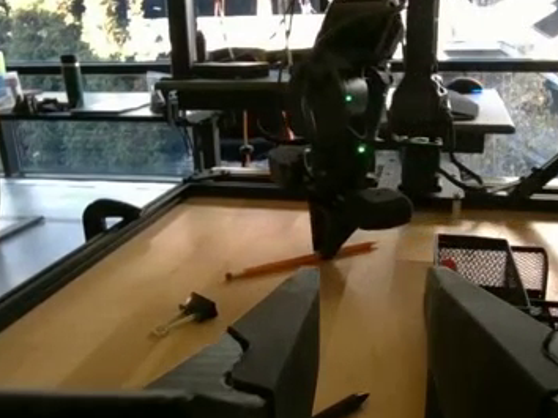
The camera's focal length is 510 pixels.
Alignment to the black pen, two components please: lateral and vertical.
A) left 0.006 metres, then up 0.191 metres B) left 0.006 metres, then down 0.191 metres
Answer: B
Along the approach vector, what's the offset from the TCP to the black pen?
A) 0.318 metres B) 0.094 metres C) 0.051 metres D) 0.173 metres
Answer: D
